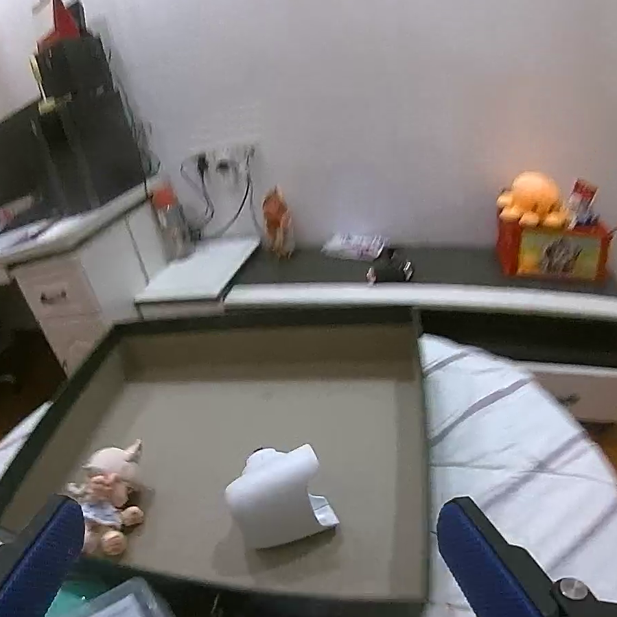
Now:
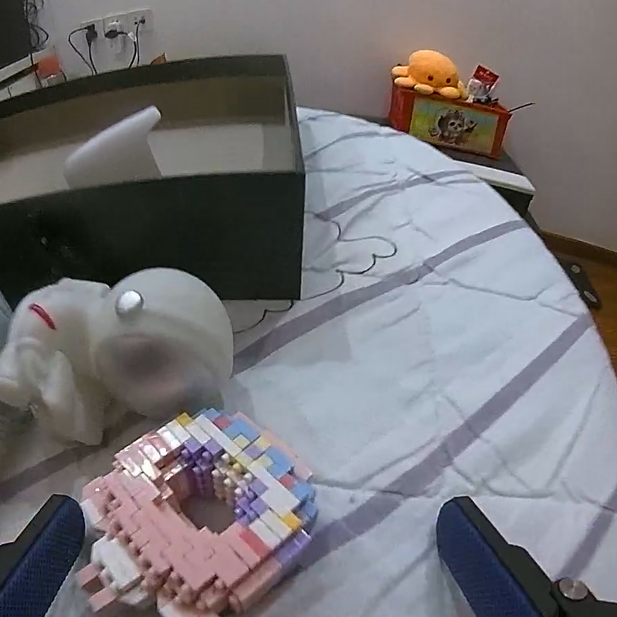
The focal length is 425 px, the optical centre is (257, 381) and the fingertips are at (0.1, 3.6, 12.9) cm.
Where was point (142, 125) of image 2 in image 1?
[300, 472]
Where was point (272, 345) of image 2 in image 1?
out of view
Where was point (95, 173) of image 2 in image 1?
[255, 522]
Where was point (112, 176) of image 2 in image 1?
[271, 524]
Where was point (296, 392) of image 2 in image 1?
out of view
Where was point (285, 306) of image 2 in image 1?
out of view
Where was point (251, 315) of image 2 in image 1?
out of view
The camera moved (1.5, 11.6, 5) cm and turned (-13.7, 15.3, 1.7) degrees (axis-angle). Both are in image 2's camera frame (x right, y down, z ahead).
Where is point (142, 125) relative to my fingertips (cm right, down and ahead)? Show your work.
In image 1: (300, 472)
Lens distortion: too large to triangulate
Estimated depth ~ 16.8 cm
Right of the camera ~ -5.4 cm
Down from the camera ~ -12.0 cm
Offset = (right, down, depth) - fingertips = (-5.4, -12.0, 16.8) - (0.1, 3.6, 12.9) = (-5.5, -15.6, 3.9) cm
Between the fingers? no
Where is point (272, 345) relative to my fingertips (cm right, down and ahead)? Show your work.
In image 1: out of view, so can't triangulate
Estimated depth ~ 15.3 cm
Right of the camera = (x - centre x) * depth / focal length = (272 - 257) * 15.3 / 425 = 0.5 cm
Down from the camera = (y - centre y) * depth / focal length = (345 - 381) * 15.3 / 425 = -1.3 cm
Offset = (right, down, depth) - fingertips = (0.5, -1.3, 15.3) - (0.1, 3.6, 12.9) = (0.4, -4.9, 2.4) cm
Between the fingers? no
